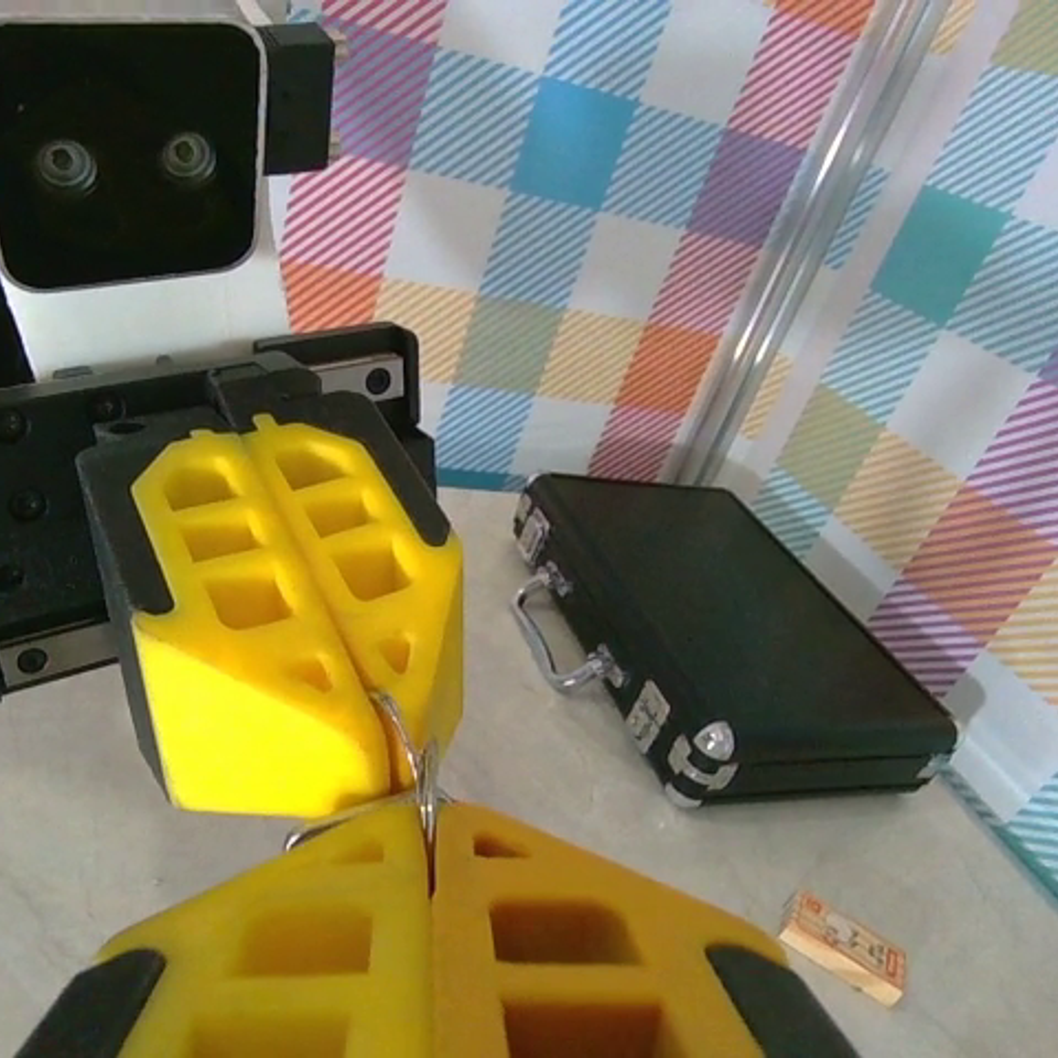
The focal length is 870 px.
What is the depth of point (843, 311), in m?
0.76
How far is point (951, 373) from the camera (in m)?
0.66
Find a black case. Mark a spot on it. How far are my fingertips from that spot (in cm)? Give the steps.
Where the fingertips would meet: at (431, 858), depth ≈ 9.3 cm
Black case: at (752, 693), depth ≈ 52.1 cm
Forward = object depth − fingertip depth = 52.1 − 9.3 = 42.8 cm
Right of the fingertips ≈ 20.1 cm
Down from the fingertips ≈ 6.2 cm
Distance = √(forward² + right² + down²) = √(42.8² + 20.1² + 6.2²) = 47.7 cm
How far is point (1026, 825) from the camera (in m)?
0.59
